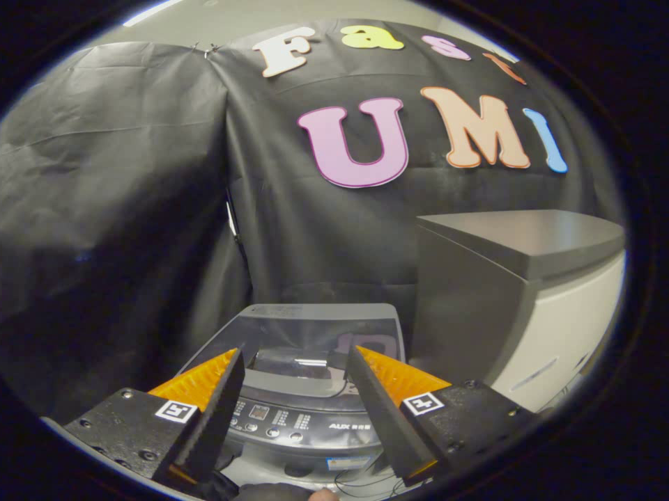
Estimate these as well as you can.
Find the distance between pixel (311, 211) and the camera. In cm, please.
33.2 cm.

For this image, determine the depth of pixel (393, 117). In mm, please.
271 mm.

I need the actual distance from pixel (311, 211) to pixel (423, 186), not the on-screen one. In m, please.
0.171 m.

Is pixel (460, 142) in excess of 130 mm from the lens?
Yes.

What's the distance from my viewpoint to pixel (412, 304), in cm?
34.6 cm.

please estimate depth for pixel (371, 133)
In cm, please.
28.8 cm.

